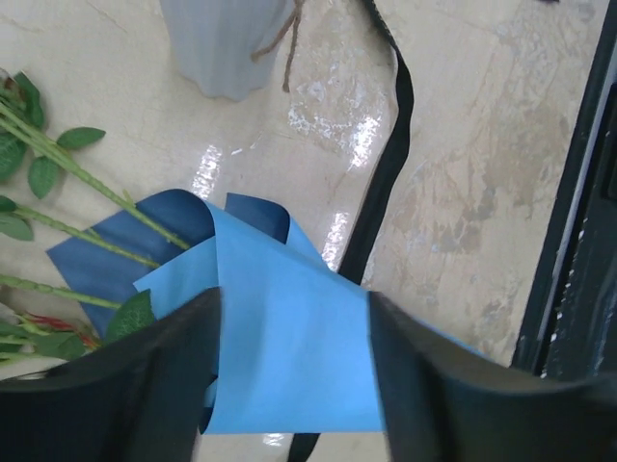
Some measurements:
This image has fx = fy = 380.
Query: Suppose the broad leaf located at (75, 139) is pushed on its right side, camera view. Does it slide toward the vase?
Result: no
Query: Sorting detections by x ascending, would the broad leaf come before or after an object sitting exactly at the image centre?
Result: before
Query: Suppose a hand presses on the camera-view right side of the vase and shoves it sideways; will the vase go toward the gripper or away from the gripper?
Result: away from the gripper
